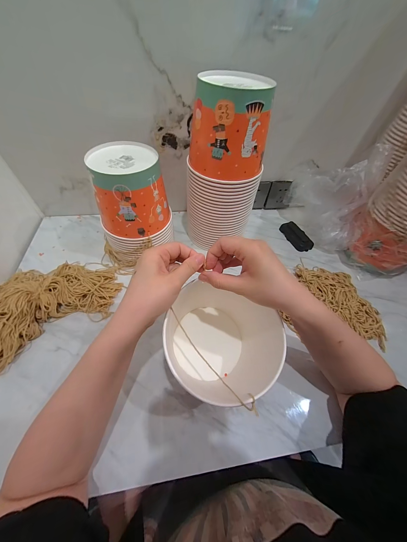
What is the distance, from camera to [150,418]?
1.047 ft

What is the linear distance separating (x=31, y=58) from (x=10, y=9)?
5.7cm

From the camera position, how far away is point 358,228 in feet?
1.657

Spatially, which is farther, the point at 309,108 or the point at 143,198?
the point at 309,108

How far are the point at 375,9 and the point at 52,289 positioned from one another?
2.647 feet

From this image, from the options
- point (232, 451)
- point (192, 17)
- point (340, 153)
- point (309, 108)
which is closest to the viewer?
point (232, 451)

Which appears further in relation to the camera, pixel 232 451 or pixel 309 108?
pixel 309 108

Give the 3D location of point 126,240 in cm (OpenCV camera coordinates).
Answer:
(-16.9, -6.7, 43.4)

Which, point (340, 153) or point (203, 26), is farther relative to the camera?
point (340, 153)

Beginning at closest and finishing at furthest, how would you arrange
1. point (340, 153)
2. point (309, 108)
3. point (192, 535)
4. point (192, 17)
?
point (192, 535) < point (192, 17) < point (309, 108) < point (340, 153)

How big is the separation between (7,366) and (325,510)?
1.655 feet

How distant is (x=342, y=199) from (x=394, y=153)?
13.1 cm

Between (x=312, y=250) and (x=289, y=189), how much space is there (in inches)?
7.69

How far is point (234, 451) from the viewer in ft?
0.993

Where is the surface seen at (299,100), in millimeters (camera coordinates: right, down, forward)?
(217, -387, 448)

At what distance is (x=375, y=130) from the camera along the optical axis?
19.76 inches

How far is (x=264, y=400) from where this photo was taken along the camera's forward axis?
342 mm

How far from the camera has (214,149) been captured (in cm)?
35.2

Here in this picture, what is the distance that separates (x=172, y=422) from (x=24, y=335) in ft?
1.005

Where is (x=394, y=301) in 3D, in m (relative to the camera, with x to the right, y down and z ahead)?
(0.466, 0.074, 0.484)

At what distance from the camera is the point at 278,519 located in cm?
22.0

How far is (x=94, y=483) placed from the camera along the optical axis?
10.71 inches

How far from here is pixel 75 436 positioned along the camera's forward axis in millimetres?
211
